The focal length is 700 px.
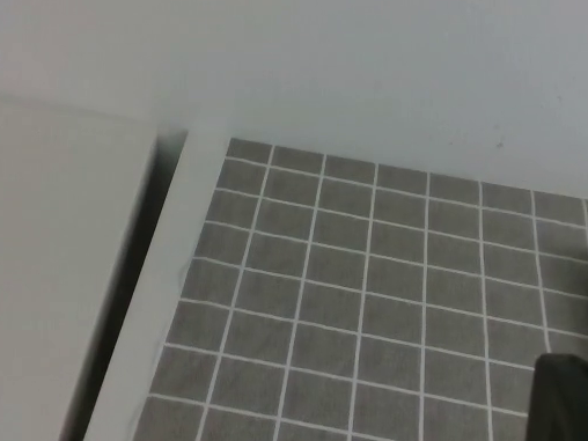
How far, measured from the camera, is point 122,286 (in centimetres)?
59.1

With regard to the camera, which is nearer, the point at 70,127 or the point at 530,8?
the point at 530,8

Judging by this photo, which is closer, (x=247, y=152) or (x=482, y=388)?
(x=482, y=388)

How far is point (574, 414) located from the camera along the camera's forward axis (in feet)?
0.288

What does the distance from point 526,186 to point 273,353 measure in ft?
1.017

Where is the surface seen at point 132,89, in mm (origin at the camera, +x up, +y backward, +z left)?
(124, -668, 152)

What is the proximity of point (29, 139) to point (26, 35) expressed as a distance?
97 mm

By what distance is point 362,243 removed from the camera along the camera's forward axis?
2.053 feet

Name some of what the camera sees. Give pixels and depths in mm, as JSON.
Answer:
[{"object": "white ledge", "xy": [168, 287], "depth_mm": 572}]

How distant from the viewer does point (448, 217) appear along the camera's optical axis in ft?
2.169

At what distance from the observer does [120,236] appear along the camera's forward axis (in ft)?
1.981

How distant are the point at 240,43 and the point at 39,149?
0.218m

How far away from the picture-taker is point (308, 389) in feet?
1.697

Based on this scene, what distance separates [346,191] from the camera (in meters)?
0.669

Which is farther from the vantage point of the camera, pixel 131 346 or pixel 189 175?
pixel 189 175

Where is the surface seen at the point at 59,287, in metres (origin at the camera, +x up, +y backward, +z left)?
(-0.053, -0.561, 0.185)

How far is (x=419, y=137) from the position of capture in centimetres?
65.0

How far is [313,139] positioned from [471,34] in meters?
0.186
